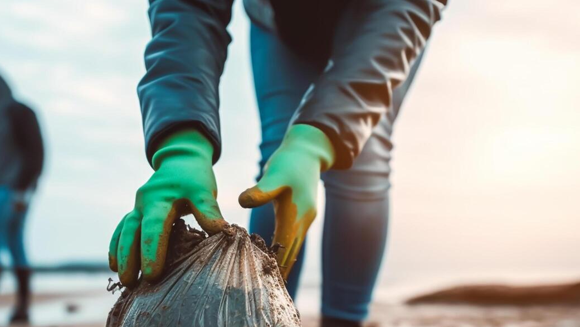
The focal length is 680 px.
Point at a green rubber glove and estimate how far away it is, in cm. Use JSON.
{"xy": [166, 205], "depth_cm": 98.1}
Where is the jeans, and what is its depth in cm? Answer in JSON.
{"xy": [340, 186], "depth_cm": 139.5}
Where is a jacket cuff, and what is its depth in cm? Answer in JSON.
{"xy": [178, 126], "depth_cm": 106.9}
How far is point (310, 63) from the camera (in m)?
1.42
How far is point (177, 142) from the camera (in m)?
1.06
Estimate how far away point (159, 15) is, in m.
1.14
